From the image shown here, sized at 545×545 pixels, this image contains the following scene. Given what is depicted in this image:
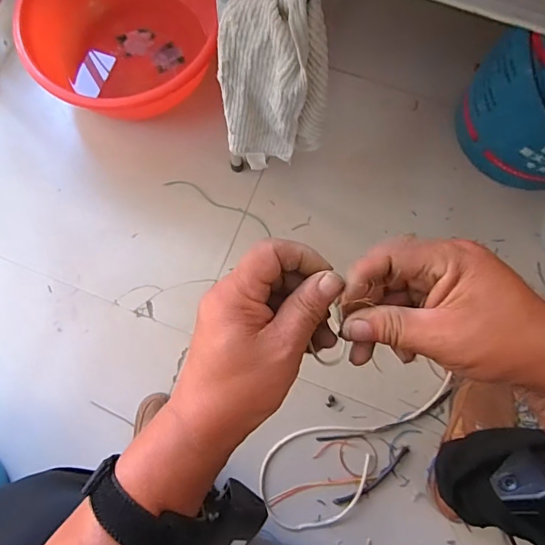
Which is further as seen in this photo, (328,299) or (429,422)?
(429,422)

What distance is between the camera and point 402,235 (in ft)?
2.61

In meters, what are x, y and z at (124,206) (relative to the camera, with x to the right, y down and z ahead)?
(-0.282, -0.126, 0.790)

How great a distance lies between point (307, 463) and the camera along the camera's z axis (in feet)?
2.35

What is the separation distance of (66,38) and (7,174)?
0.28 meters

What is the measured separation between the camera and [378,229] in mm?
802

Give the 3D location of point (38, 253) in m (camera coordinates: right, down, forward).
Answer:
(-0.445, -0.036, 0.775)

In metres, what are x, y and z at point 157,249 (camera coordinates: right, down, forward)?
(-0.219, -0.043, 0.789)

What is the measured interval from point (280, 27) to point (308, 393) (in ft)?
1.80

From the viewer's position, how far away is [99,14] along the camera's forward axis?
0.85 metres

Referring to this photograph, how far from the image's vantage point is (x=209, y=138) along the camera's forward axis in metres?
0.81

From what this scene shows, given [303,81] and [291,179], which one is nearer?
[303,81]

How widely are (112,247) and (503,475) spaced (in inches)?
27.79

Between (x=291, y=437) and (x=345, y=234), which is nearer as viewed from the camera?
(x=291, y=437)

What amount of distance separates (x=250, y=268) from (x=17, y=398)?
2.253 ft

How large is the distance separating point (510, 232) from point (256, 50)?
59.6 cm

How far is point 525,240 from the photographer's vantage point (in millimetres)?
802

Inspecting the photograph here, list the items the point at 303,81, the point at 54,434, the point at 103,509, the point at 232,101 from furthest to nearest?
the point at 54,434 → the point at 232,101 → the point at 303,81 → the point at 103,509

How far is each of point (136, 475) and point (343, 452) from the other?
567mm

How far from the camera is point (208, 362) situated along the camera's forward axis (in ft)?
0.78

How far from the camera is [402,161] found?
2.718 feet

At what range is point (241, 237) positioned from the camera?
80.6 cm

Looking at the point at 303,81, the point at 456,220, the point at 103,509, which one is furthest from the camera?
the point at 456,220
